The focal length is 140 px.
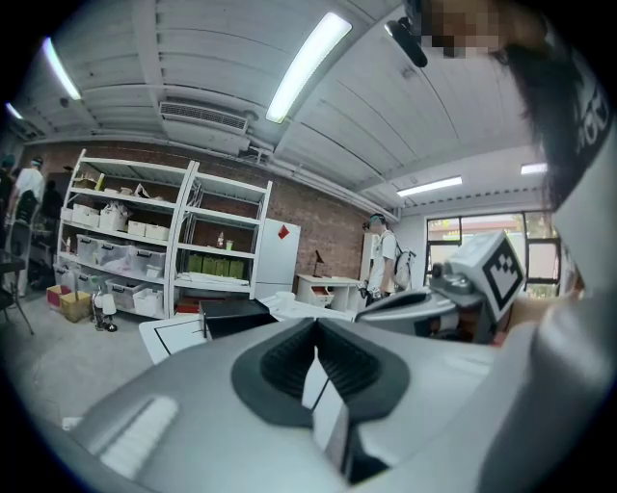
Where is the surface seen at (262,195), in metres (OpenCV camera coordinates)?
(-0.732, -0.753, 2.043)

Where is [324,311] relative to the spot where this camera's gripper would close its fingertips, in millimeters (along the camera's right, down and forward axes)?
(68, 343, 725)

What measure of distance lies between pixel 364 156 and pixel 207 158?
279.5 cm

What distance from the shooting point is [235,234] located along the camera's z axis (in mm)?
2266

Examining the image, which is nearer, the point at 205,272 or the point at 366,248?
the point at 205,272

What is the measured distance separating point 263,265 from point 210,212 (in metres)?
0.955

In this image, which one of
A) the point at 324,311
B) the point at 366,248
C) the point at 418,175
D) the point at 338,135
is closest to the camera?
the point at 324,311

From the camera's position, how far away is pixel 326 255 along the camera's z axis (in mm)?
3227

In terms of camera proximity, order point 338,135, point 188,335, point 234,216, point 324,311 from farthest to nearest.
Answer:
point 338,135 → point 234,216 → point 324,311 → point 188,335

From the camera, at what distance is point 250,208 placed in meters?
2.395

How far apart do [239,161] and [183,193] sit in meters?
1.236

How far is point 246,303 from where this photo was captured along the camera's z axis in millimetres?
564

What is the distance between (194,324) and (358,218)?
12.755ft

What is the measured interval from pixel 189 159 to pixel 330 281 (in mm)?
3316

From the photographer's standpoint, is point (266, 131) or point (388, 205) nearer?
point (266, 131)

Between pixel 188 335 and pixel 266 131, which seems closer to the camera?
pixel 188 335

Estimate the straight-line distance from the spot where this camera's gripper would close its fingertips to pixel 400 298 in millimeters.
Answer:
123

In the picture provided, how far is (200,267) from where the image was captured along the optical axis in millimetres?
1676

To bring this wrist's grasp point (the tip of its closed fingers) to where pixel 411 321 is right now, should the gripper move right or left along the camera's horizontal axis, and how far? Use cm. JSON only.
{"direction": "right", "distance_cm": 9.0}

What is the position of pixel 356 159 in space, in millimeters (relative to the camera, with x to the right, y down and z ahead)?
(808, -1590, 2361)

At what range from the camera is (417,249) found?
3.774 metres

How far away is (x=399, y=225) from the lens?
4.289 m

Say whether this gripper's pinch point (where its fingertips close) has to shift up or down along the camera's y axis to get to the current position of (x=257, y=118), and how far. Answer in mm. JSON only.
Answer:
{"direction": "up", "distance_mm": 1552}

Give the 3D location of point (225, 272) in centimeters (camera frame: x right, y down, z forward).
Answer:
(-120.5, 37.3, 183.0)

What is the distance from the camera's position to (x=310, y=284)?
2.361 m

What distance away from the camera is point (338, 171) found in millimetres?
2919

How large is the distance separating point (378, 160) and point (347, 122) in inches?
39.19
